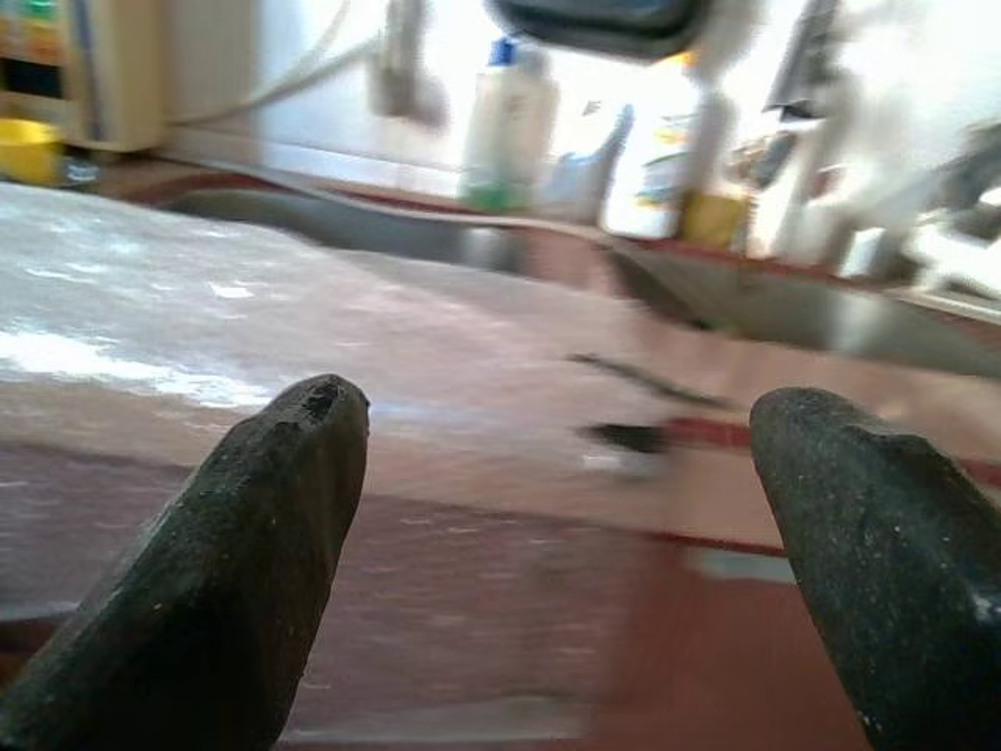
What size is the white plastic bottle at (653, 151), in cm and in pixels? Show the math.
True span ≈ 21.3 cm
Opposite edges: (636, 237), (674, 56)
Span in the image = √((674 − 636)² + (237 − 56)²) = 185 px
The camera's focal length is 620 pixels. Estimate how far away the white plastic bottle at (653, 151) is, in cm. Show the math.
Depth = focal length × true span / span in the image = 620 × 21.3 / 185 = 71.4 cm
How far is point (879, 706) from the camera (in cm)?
6.9
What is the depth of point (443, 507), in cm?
35.4
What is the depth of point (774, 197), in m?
0.778
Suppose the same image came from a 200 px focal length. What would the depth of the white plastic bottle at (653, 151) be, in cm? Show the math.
Depth = focal length × true span / span in the image = 200 × 21.3 / 185 = 23.0 cm
